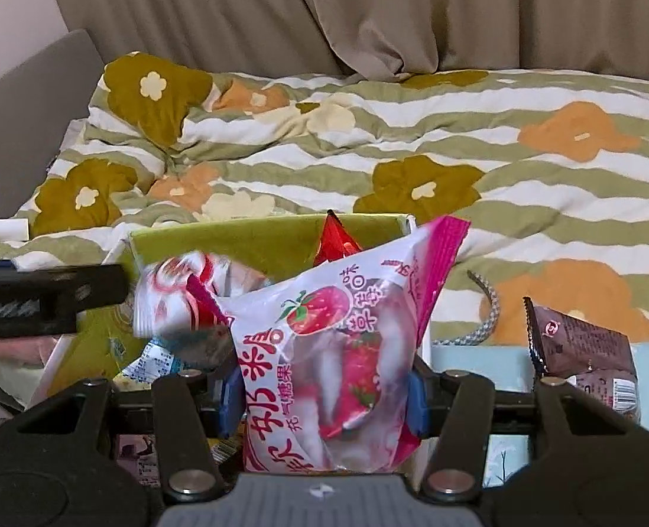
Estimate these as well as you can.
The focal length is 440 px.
- For the strawberry bag @ (337, 352) and the spot at pixel (152, 34), whose distance to the camera is larger?
- The spot at pixel (152, 34)
- I'd like the distance from the camera to the spot at pixel (311, 24). In mm, please.
- 1186 millimetres
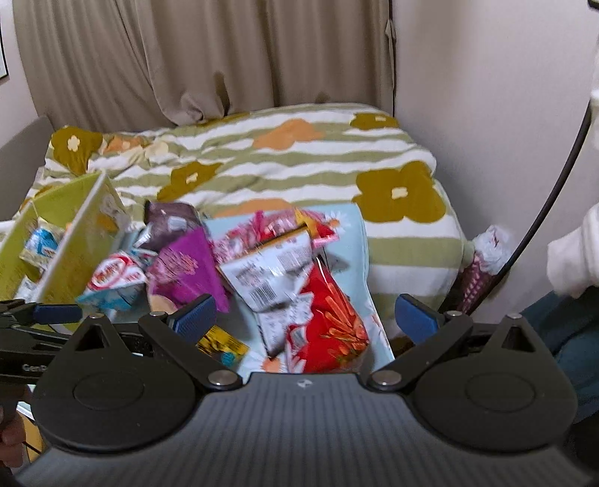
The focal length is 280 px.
- For the striped flowered blanket @ (299, 157) and the purple bag @ (187, 270), whose distance to the camera is larger?
- The striped flowered blanket
- I'd like the distance from the camera to the red packet @ (330, 318). In mm, please.
- 218 millimetres
